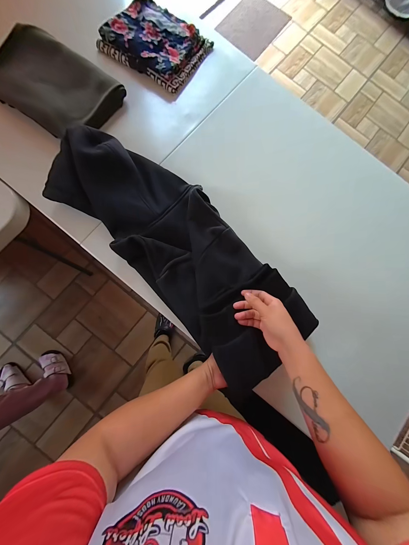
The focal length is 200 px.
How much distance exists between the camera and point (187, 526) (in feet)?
0.51

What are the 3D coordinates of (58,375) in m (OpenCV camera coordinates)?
(-0.773, 0.543, 1.045)

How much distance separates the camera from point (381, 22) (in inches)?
63.86

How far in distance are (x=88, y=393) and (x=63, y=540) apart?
116.6 cm

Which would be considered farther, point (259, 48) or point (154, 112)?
point (259, 48)

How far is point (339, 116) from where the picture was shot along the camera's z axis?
4.987ft

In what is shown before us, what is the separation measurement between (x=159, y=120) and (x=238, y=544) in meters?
0.78

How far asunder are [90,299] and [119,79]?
3.344 ft

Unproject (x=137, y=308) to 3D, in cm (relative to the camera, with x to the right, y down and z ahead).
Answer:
(-39.4, 21.5, 116.9)

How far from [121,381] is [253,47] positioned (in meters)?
2.53

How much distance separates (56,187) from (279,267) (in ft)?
2.49

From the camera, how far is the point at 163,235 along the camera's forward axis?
477mm

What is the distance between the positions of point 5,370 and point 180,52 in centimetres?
156.9

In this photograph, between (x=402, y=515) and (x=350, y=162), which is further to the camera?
(x=350, y=162)

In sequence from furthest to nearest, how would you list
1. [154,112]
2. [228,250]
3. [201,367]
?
[154,112], [228,250], [201,367]

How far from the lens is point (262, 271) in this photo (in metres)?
0.42

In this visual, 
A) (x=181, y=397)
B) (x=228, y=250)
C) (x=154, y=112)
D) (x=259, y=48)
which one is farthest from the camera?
(x=259, y=48)

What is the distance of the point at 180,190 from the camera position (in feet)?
1.63

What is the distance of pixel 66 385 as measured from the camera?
1056mm

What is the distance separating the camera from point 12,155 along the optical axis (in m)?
0.47

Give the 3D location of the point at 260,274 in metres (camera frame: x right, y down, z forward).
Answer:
(0.119, 0.005, 0.421)

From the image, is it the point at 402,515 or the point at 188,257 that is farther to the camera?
the point at 188,257

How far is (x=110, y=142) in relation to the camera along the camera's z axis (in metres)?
0.47
